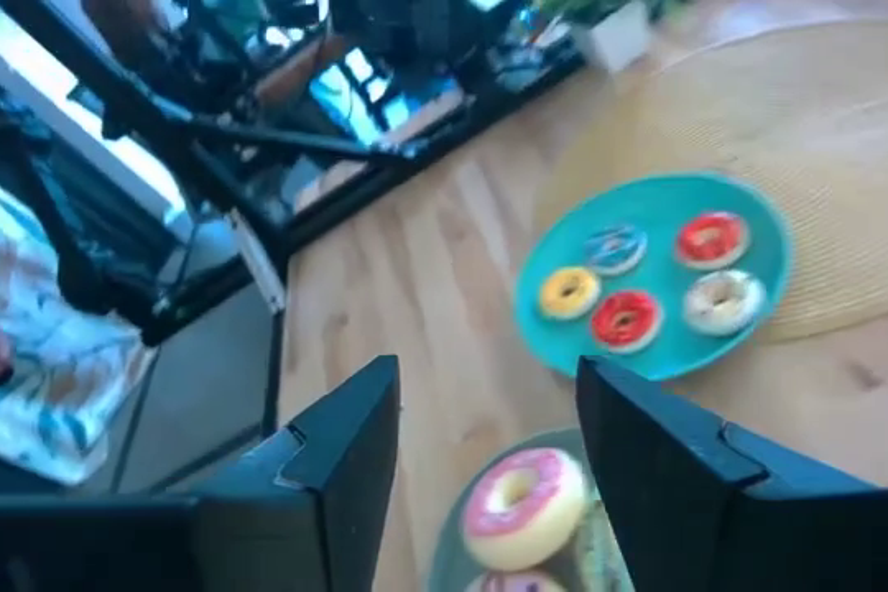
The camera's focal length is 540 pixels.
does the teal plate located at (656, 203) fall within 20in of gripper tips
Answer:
yes
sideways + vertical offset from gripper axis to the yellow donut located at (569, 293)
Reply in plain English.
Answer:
You'd move 3.4in to the right and 3.7in down.
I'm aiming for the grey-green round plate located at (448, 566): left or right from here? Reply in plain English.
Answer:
Left, judging by the image.
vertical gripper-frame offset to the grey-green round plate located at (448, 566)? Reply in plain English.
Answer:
Nudge it 9.1in down.
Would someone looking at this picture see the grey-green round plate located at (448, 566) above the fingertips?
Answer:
No.
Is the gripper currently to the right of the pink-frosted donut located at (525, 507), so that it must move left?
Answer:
no
